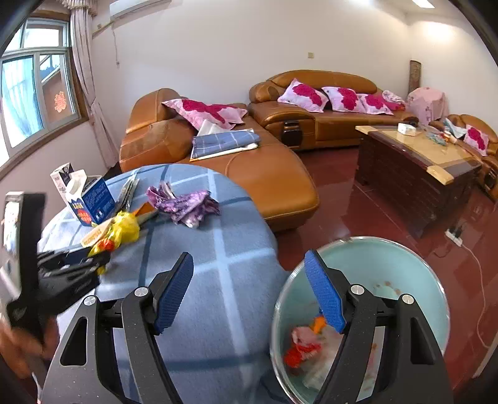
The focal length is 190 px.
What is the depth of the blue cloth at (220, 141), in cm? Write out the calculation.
Actual span ≈ 36.6 cm
Endpoints: (192, 148), (254, 133)
Apparent span = sqrt((254 - 192)^2 + (148 - 133)^2) = 64 px
Distance from the camera = focal length * actual span / apparent span = 190 * 36.6 / 64 = 108.7 cm
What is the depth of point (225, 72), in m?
1.997
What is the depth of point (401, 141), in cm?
89.6
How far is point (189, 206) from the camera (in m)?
0.244
